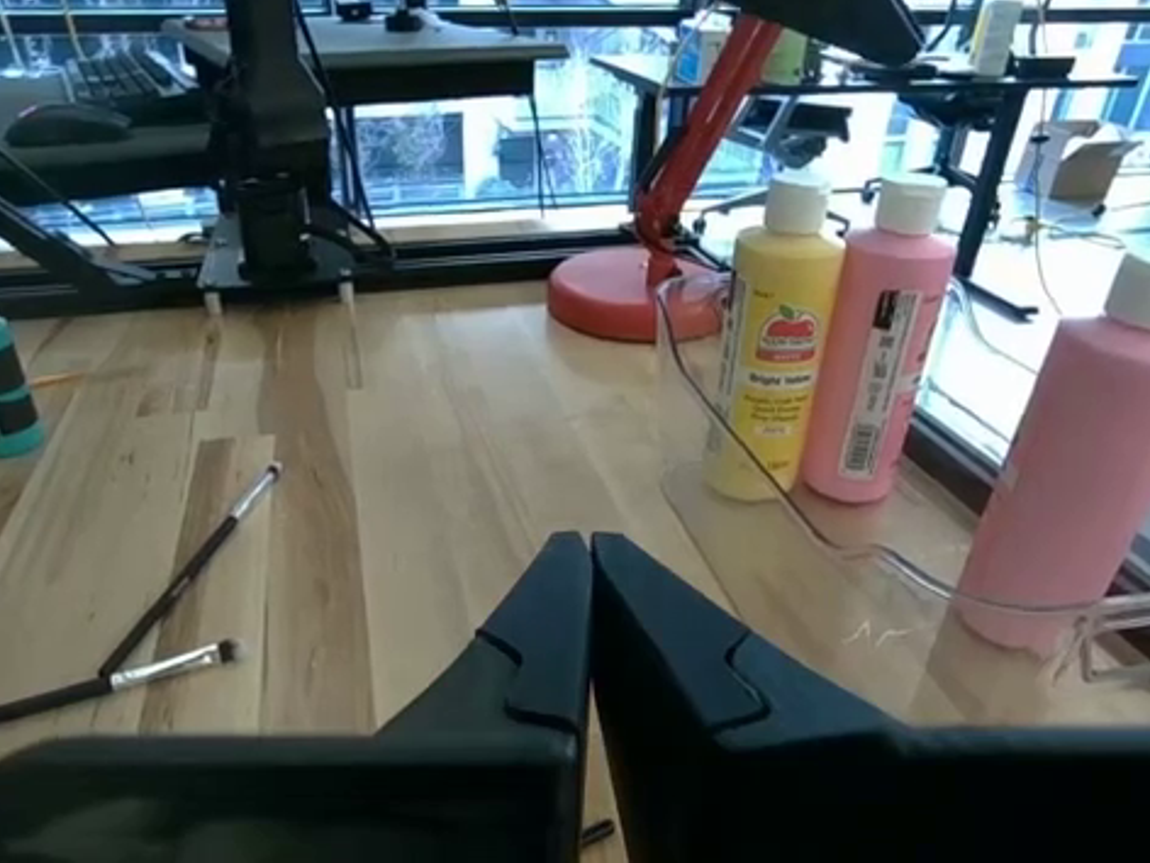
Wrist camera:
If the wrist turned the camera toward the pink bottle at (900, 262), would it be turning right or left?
Right

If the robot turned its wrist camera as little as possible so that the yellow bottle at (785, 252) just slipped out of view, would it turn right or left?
Left

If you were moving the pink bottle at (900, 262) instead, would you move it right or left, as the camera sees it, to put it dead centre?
Left

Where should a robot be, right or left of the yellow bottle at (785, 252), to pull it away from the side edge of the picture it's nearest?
Left

